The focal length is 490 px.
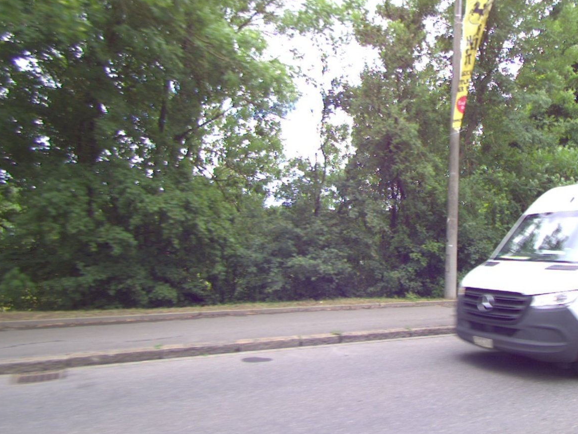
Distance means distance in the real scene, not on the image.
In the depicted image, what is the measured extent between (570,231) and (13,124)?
418 inches

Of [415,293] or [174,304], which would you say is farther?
[415,293]

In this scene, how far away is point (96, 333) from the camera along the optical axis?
7244mm

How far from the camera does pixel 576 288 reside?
5758 mm

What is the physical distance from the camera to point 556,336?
580 centimetres

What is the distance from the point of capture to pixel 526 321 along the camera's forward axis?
6.28m

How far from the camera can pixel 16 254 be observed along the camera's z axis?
11097 millimetres

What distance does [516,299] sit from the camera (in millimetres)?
6427

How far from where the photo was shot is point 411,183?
41.7 feet

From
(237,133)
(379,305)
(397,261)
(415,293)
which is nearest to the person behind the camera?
(379,305)

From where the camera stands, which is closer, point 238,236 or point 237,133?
point 238,236

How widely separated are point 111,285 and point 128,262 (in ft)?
1.72

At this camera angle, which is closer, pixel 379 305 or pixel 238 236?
pixel 379 305

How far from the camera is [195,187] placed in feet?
35.4

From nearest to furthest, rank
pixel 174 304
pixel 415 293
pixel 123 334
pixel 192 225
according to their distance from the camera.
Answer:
1. pixel 123 334
2. pixel 174 304
3. pixel 192 225
4. pixel 415 293

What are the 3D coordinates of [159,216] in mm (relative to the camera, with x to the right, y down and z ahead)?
(-2943, 0, 11865)

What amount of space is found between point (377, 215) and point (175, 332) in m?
6.05

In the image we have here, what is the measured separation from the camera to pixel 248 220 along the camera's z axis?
14.0 metres

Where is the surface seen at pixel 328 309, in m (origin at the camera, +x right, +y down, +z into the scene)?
(0.80, 1.75, 9.67)

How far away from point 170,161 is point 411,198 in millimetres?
6181

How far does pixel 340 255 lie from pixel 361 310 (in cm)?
193

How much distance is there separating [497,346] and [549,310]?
117 centimetres

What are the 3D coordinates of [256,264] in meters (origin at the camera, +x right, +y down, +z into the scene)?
(-0.74, 1.09, 11.75)
